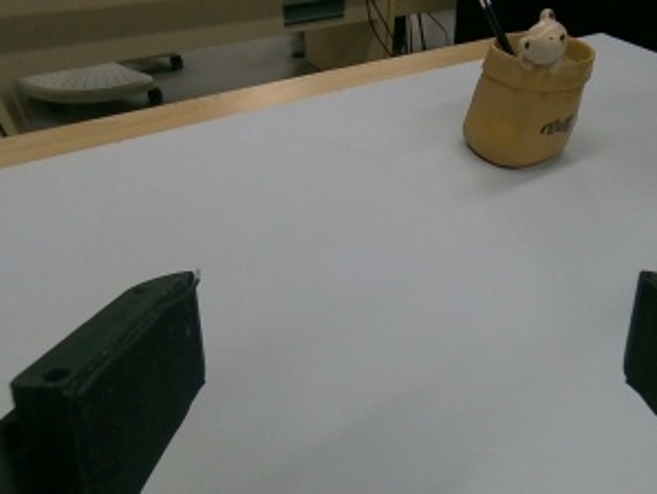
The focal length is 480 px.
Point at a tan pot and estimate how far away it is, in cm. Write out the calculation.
Position in the image: (521, 115)
Edges: (479, 82), (575, 114)
Apparent size = √((575 − 479)² + (114 − 82)²) = 101 px
Physical size ≈ 7.3 cm
Distance from the camera = focal length × physical size / apparent size = 480 × 7.3 / 101 = 34.7 cm
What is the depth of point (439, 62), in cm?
57.7
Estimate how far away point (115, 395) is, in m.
0.07
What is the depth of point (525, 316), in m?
0.25
